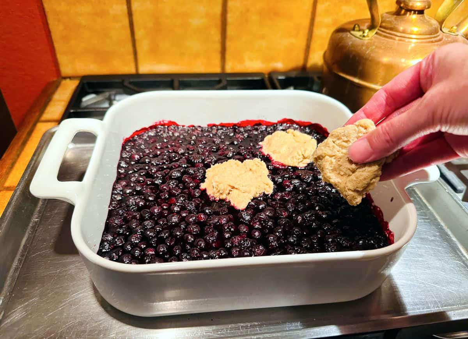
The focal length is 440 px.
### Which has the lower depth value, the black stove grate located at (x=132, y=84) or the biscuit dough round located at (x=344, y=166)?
the biscuit dough round

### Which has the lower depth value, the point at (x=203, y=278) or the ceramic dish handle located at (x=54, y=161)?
the point at (x=203, y=278)

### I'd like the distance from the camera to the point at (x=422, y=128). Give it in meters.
About 0.245m.

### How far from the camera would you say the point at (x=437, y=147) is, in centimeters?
Maybe 29.0cm.

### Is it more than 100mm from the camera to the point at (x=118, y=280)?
yep

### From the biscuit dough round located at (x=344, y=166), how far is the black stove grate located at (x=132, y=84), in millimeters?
About 273mm.

